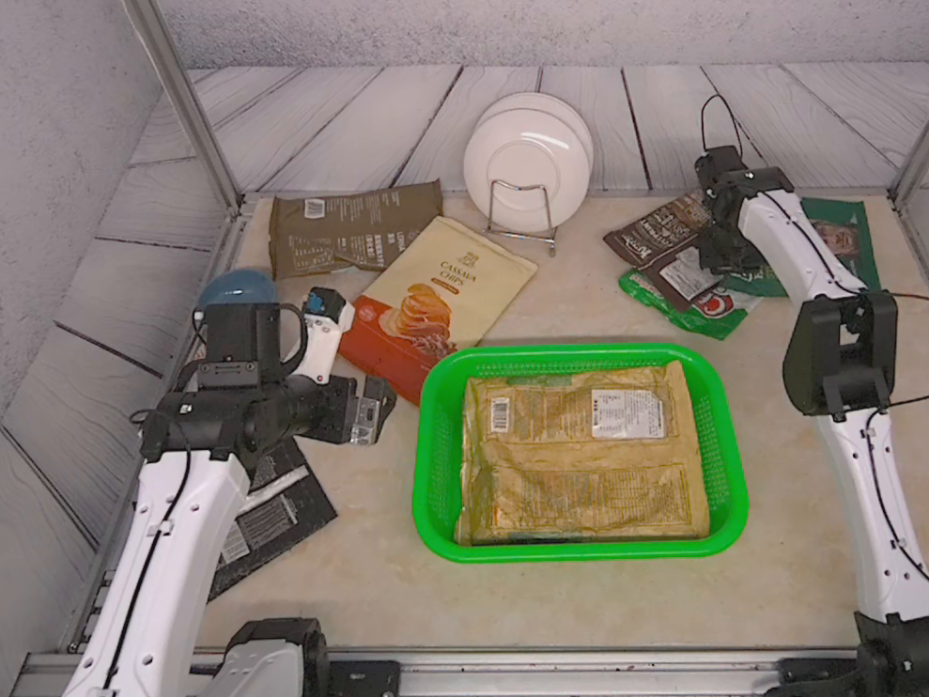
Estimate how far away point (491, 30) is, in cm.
103.5
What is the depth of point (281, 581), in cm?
82.9
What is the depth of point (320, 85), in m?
1.103
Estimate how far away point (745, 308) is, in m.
1.069
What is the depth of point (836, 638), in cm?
78.7
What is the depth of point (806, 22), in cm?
102.4
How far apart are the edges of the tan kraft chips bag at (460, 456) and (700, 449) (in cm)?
29.8
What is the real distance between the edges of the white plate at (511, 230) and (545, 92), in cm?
22.1
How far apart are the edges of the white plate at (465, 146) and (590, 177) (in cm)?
20.4
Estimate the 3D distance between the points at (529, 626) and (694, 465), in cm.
26.5
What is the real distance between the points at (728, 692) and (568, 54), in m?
0.838
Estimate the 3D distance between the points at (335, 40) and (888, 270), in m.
0.928
